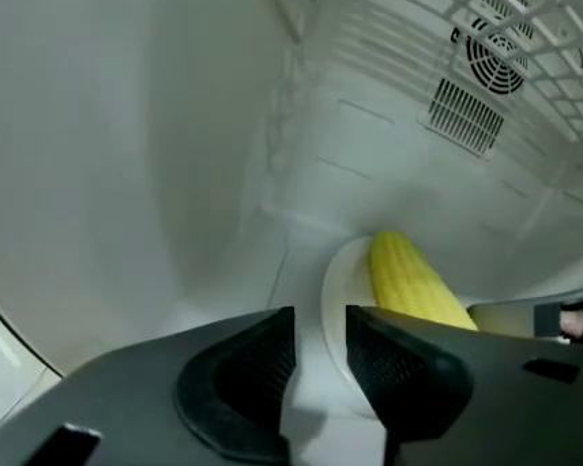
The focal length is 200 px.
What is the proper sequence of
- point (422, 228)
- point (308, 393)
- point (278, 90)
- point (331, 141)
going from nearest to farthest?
point (308, 393)
point (278, 90)
point (331, 141)
point (422, 228)

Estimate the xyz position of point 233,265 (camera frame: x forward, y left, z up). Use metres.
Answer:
(0.160, 0.045, -0.025)

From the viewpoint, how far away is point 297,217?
22.1cm

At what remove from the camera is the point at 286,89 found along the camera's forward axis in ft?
0.490

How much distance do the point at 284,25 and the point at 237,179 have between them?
0.110m

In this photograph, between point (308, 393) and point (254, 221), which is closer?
point (308, 393)

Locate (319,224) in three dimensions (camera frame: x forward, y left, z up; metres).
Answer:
(0.221, -0.030, 0.009)

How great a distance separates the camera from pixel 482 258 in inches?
8.04

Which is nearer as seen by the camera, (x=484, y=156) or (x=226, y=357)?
(x=226, y=357)

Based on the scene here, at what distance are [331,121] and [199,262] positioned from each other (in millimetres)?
154

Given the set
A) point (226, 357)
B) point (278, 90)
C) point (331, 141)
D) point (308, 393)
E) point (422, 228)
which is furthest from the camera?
point (422, 228)

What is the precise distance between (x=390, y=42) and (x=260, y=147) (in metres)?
0.144

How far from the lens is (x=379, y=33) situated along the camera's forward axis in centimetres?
11.4

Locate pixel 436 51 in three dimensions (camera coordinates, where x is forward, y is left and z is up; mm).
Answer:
(109, -121, 156)

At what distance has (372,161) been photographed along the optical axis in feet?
0.579

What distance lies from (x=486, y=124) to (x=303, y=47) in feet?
0.628

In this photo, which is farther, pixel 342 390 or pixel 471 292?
pixel 471 292

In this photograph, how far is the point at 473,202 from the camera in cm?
17.4

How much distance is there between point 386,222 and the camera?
0.207 metres

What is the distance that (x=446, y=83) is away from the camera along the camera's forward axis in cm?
12.3

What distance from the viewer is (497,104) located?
115 mm

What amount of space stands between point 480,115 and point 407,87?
8.2 centimetres

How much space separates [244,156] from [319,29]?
0.409ft
